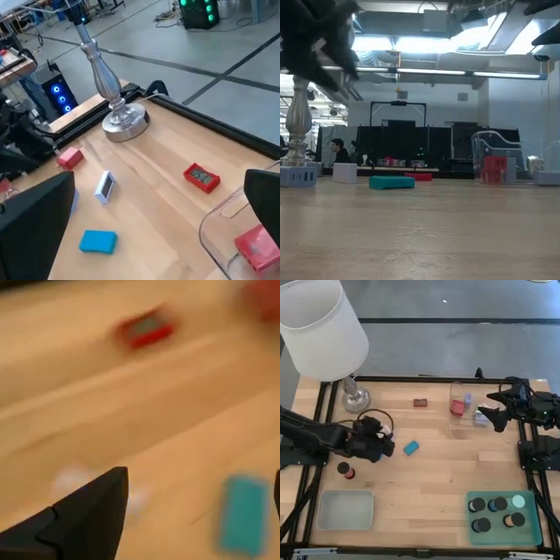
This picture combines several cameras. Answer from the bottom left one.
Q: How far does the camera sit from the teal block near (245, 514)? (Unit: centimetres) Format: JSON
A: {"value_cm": 26.3}
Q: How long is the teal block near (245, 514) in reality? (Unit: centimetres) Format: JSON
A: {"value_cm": 6.5}
